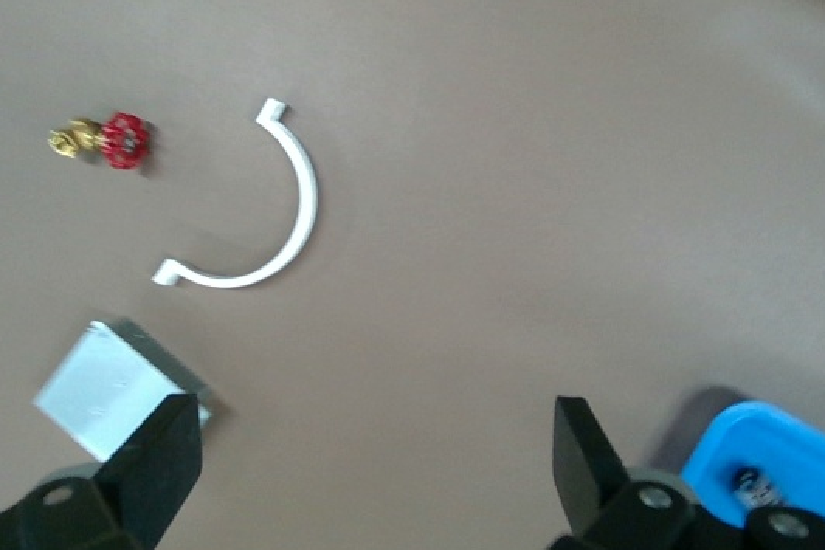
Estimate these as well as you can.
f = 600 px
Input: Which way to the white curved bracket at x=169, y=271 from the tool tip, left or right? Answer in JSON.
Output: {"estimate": "left"}
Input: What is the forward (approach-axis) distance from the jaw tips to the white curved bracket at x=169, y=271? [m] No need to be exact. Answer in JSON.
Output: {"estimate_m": 0.37}
